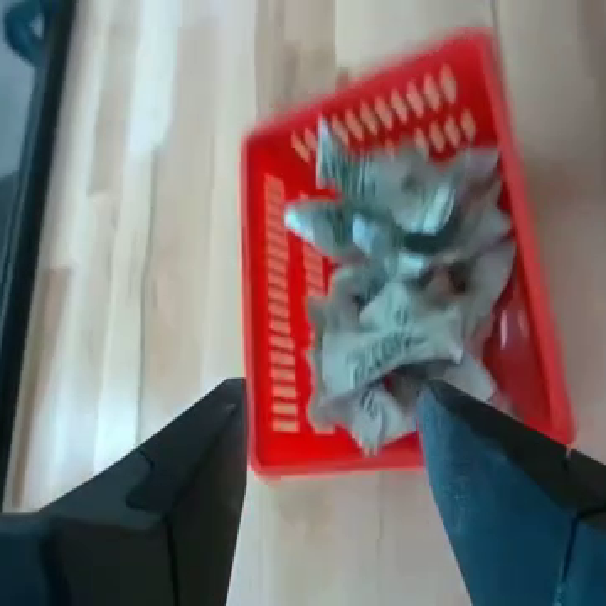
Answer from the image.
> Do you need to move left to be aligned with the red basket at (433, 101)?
no
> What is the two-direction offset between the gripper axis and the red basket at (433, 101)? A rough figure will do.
right by 5 cm; up by 6 cm
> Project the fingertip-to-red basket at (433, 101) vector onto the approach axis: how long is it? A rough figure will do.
approx. 14 cm
